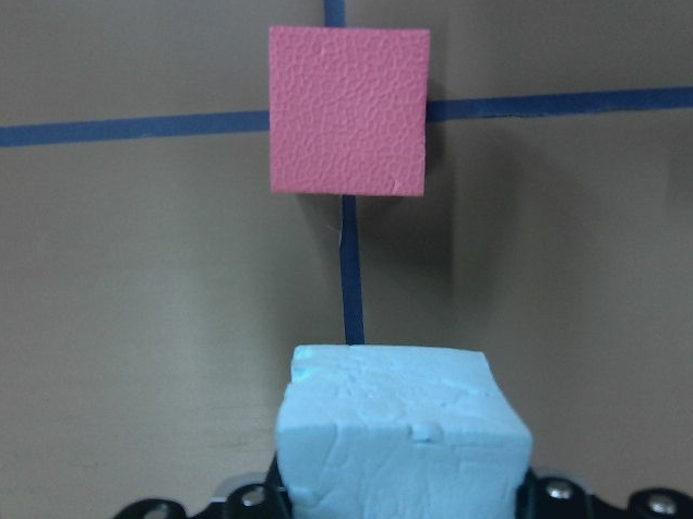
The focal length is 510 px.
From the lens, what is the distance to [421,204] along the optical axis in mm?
254

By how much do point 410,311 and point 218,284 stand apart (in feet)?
0.329

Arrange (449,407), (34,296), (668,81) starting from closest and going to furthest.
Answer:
(449,407), (668,81), (34,296)

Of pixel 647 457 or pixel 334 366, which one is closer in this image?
pixel 334 366

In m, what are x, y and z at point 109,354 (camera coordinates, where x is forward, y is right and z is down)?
(0.268, -0.125, 0.051)

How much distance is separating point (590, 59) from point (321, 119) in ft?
0.473

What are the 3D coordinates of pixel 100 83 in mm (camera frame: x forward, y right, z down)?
(248, -120, -86)

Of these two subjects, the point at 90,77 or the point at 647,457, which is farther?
the point at 647,457

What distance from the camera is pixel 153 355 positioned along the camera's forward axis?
0.880ft

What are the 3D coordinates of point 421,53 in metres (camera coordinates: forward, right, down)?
(0.185, 0.028, -0.075)

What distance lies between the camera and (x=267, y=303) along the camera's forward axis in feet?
0.862

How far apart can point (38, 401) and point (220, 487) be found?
10.9 centimetres

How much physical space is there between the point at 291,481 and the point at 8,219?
226 millimetres

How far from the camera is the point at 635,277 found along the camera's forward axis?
0.257 m

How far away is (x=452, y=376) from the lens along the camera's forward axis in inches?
5.55

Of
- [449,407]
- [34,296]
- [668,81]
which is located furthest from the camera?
[34,296]

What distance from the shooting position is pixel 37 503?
0.924 ft

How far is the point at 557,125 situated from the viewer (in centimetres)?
24.7

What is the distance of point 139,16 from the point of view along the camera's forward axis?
24.4 cm

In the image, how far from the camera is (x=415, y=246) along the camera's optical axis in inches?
10.11

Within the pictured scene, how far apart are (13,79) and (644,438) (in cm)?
37.3

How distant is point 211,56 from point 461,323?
0.182 metres
